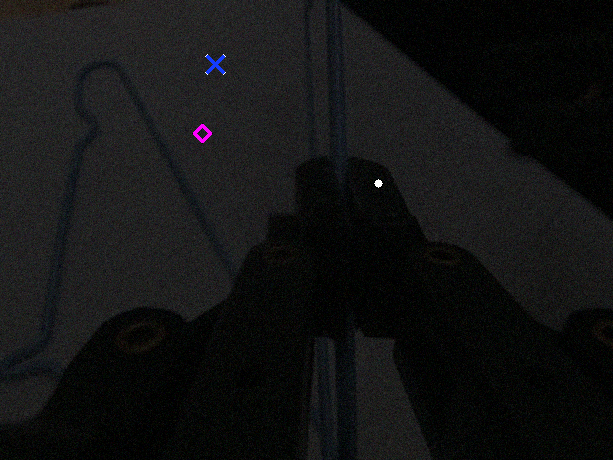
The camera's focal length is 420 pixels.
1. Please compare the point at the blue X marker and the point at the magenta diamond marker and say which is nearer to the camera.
The point at the magenta diamond marker.
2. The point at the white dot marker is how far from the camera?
~104 mm.
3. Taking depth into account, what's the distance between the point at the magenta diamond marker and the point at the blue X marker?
~85 mm.
